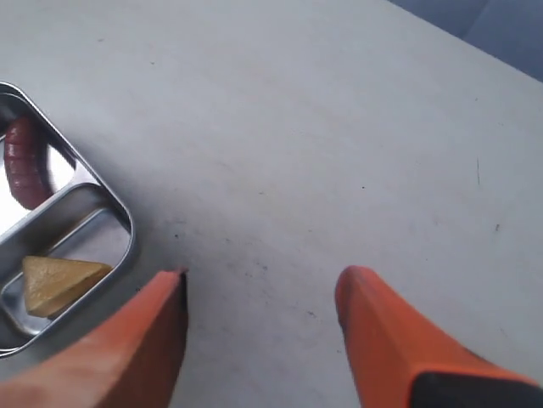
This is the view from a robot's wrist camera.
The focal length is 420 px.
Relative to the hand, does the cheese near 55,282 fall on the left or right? left
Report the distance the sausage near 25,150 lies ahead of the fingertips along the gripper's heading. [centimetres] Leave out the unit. 28.9
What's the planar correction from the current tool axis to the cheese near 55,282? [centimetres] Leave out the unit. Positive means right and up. [-17.3, -12.3]
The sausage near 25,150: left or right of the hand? left
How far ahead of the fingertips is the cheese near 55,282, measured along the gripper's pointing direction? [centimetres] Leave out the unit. 19.7
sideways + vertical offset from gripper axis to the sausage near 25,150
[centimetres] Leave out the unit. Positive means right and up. [-22.8, -3.7]
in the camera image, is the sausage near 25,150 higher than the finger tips yes
